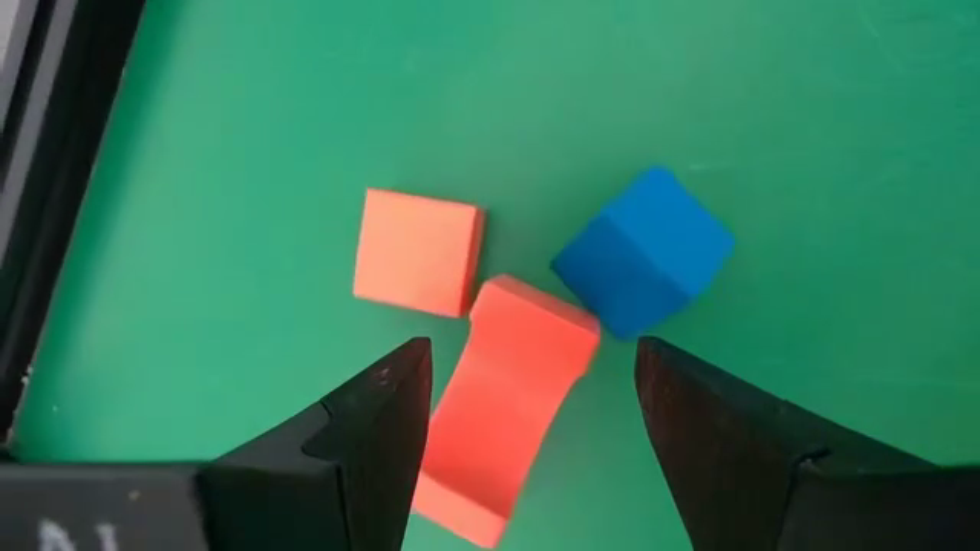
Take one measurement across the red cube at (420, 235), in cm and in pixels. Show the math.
Physical size ≈ 2.9 cm
Endpoints: (408, 307), (428, 196)
Size in the image = √((428 - 408)² + (307 - 196)²) = 113 px
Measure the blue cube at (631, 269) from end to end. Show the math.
Physical size ≈ 3.7 cm
Endpoints: (591, 310), (698, 203)
Size in the image = √((698 - 591)² + (310 - 203)²) = 151 px
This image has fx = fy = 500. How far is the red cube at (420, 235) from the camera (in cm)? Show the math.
Distance = focal length × physical size / size in the image = 500 × 2.9 / 113 = 12.8 cm
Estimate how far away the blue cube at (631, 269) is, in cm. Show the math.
Distance = focal length × physical size / size in the image = 500 × 3.7 / 151 = 12.3 cm
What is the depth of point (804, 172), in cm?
11.9
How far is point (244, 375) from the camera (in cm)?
15.1
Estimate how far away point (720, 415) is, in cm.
7.6
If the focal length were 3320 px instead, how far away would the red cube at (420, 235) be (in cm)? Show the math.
Distance = focal length × physical size / size in the image = 3320 × 2.9 / 113 = 85.2 cm
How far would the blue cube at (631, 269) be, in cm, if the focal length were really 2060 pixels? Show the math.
Distance = focal length × physical size / size in the image = 2060 × 3.7 / 151 = 50.5 cm
